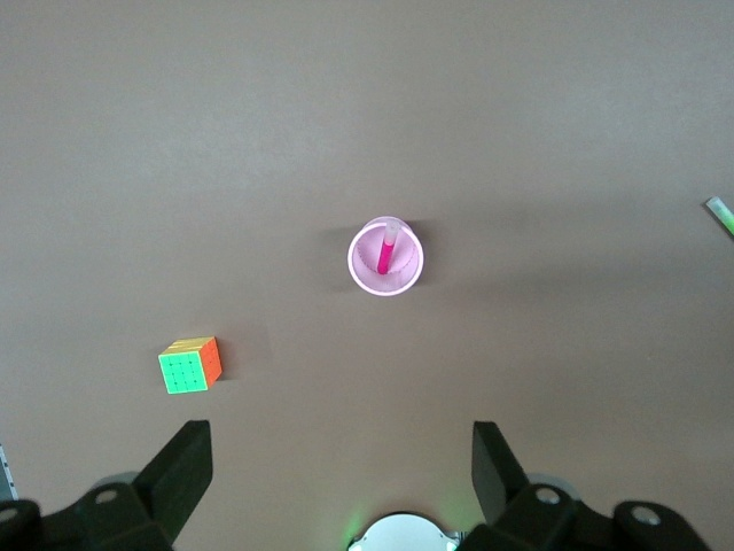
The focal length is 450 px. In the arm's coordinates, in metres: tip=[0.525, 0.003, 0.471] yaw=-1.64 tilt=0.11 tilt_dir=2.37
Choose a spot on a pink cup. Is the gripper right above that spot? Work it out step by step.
Pink cup: at (393, 280)
Going straight down, the gripper lands at: (385, 269)
Error right in the picture ≈ 0.012 m
Error up in the picture ≈ -0.011 m
Picture right, in the arm's axes = (cos(yaw), sin(yaw)) = (cos(-1.64), sin(-1.64)) = (-0.069, -0.998)
Picture up, in the arm's axes = (-sin(yaw), cos(yaw)) = (0.998, -0.069)
Move = error right * picture right + error up * picture up = 0.012 * (-0.069, -0.998) + (-0.011) * (0.998, -0.069) = (-0.012, -0.011) m
New position = tip + move = (0.525, 0.003) + (-0.012, -0.011) = (0.513, -0.008) m
Length of the move = sqrt((-0.012)^2 + (-0.011)^2) = 0.016 m
Lined up (within 0.02 m)? 0.016 < 0.02, so yes
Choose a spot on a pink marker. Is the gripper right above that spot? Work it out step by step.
Pink marker: at (393, 226)
Going straight down, the gripper lands at: (385, 269)
Error right in the picture ≈ 0.014 m
Error up in the picture ≈ 0.063 m
Picture right, in the arm's axes = (cos(yaw), sin(yaw)) = (cos(-1.64), sin(-1.64)) = (-0.069, -0.998)
Picture up, in the arm's axes = (-sin(yaw), cos(yaw)) = (0.998, -0.069)
Move = error right * picture right + error up * picture up = 0.014 * (-0.069, -0.998) + 0.063 * (0.998, -0.069) = (0.062, -0.018) m
New position = tip + move = (0.525, 0.003) + (0.062, -0.018) = (0.587, -0.015) m
Length of the move = sqrt(0.062^2 + (-0.018)^2) = 0.065 m
Lined up (within 0.02 m)? 0.065 >= 0.02, so no
